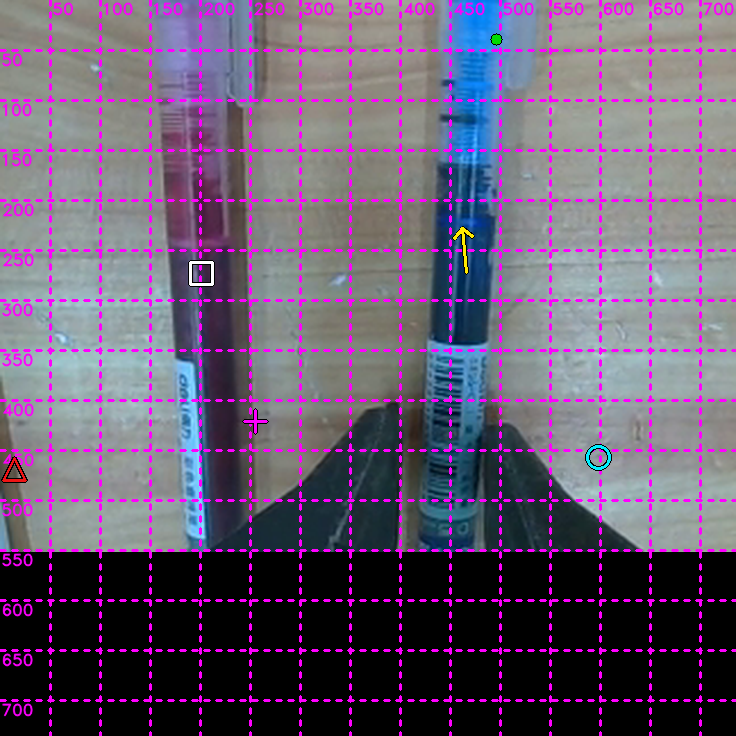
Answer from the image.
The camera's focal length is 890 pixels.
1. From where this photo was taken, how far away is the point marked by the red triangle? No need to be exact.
Maybe 15 centimeters.
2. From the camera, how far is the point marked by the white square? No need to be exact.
Roughly 14 centimeters.
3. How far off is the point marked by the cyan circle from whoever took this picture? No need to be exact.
The depth is 15 centimeters.
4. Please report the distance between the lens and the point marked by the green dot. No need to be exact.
13 centimeters, roughly.
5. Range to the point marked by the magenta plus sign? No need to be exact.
15 centimeters, roughly.
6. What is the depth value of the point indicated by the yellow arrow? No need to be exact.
The camera is 14 centimeters from the point indicated by the yellow arrow.
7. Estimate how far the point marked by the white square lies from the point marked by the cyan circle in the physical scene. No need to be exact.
I'd say 7 centimeters.
